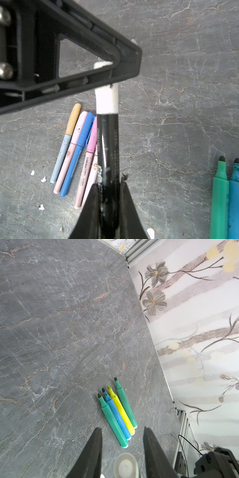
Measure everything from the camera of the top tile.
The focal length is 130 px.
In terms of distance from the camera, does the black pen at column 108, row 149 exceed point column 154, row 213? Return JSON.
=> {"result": false}
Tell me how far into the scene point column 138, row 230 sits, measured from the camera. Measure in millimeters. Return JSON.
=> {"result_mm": 58}
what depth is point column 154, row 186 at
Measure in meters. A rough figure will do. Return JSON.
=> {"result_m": 0.20}
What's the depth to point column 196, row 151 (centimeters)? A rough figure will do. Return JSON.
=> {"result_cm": 20}
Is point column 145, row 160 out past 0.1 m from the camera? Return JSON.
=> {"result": true}
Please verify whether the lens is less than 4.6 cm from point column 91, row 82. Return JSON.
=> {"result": false}
